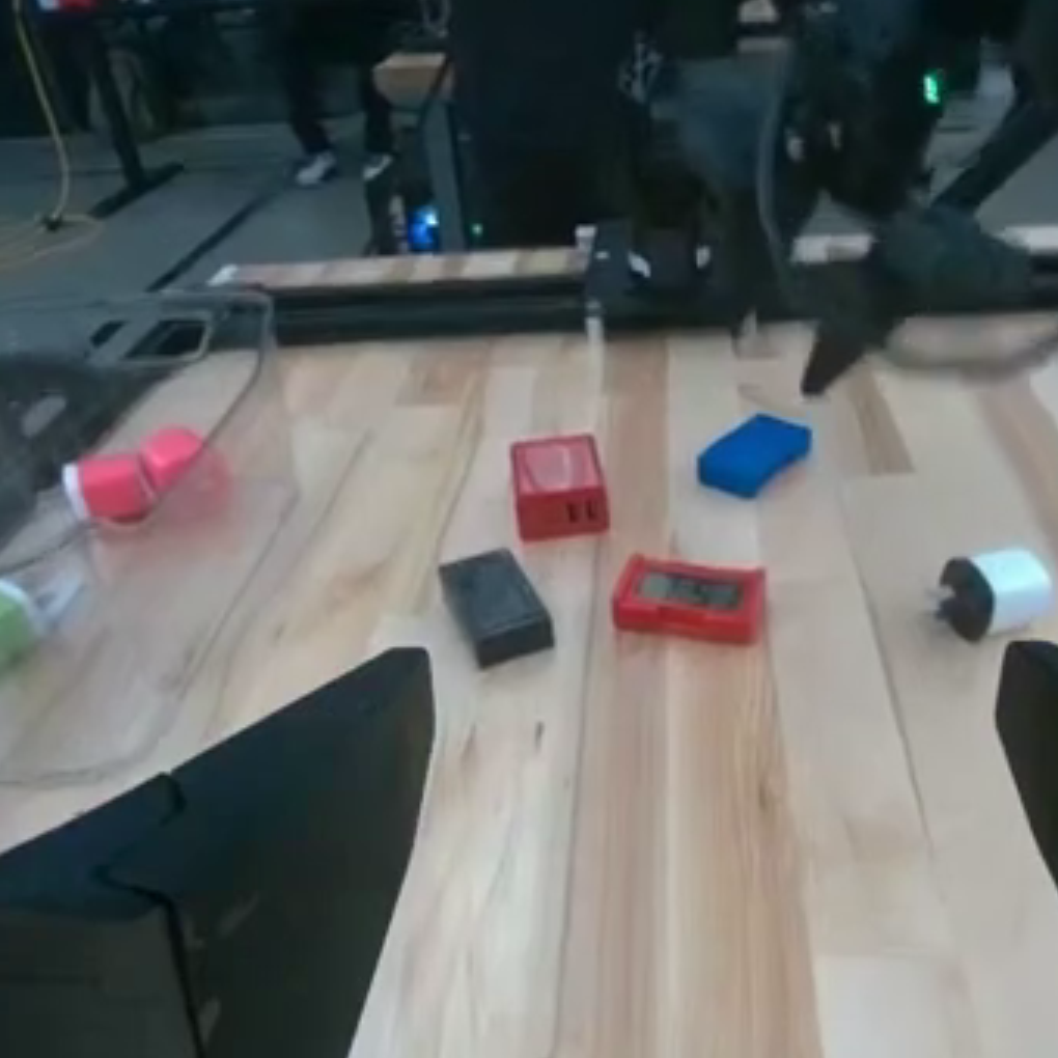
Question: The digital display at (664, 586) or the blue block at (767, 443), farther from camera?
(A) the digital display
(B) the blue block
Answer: B

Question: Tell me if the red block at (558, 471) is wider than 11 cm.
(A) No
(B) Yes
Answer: A

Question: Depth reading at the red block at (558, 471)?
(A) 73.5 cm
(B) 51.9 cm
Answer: B

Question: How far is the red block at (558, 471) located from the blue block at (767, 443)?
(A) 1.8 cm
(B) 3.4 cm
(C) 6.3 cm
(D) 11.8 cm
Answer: D

